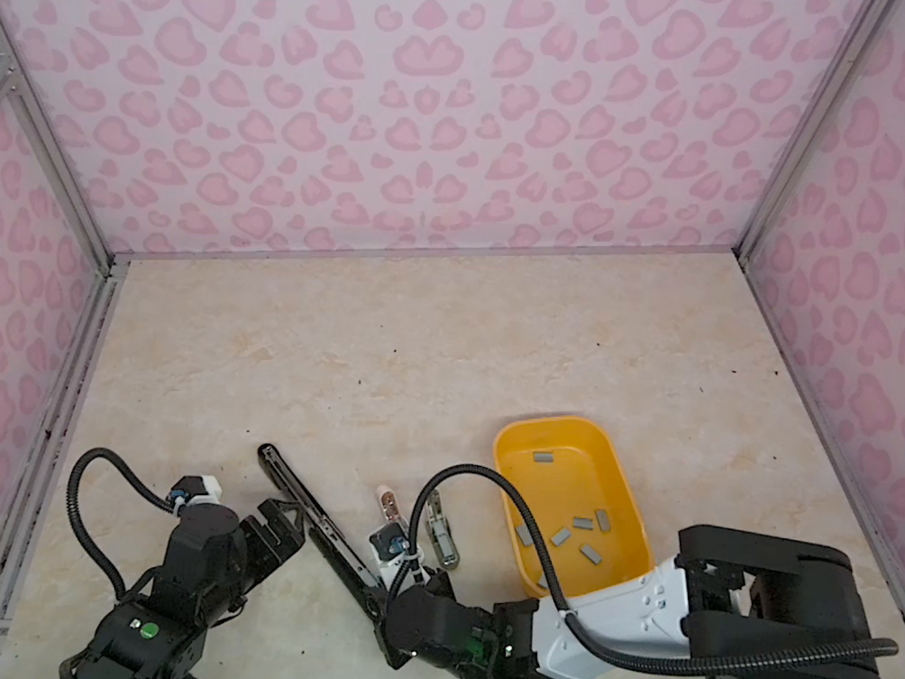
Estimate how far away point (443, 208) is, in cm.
119.7
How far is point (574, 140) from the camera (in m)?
1.09
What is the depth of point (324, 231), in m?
1.23
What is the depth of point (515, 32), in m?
0.96
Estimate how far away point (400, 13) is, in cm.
93.9
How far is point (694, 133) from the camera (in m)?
1.09
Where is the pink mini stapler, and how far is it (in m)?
(385, 495), 0.869 m
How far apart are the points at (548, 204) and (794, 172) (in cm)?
39.6
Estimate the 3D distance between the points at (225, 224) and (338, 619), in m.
0.70
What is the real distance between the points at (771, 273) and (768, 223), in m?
0.09
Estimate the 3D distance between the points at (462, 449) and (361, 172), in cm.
48.8
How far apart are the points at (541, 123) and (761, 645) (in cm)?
81.9
